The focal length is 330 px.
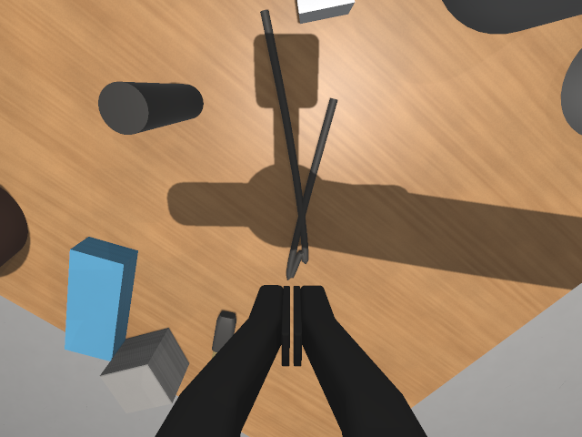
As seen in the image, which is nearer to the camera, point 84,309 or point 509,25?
point 509,25

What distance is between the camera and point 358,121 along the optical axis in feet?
0.65

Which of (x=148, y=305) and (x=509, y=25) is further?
(x=148, y=305)

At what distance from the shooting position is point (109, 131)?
0.681 feet

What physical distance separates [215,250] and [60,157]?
118 mm

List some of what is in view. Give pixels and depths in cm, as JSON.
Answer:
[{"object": "cylinder", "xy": [147, 106], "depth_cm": 12.9}, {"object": "cube", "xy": [146, 370], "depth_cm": 22.9}, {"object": "block", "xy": [99, 297], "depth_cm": 23.0}, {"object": "plug", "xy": [223, 330], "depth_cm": 24.9}]

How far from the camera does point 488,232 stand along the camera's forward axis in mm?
221

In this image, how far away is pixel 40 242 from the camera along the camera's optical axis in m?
0.24

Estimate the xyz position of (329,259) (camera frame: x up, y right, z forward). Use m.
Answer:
(-0.029, 0.028, 0.234)

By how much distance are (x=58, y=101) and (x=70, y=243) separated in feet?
0.33

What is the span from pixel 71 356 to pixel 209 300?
1216mm

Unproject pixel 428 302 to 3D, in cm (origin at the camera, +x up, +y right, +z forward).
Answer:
(-6.2, 10.2, 24.3)

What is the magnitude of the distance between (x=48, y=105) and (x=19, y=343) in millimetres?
1324

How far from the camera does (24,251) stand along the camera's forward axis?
9.58 inches

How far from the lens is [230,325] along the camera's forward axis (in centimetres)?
24.8

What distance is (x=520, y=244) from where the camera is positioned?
0.731 feet

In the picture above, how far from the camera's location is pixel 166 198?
222 mm

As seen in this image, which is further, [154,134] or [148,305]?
[148,305]
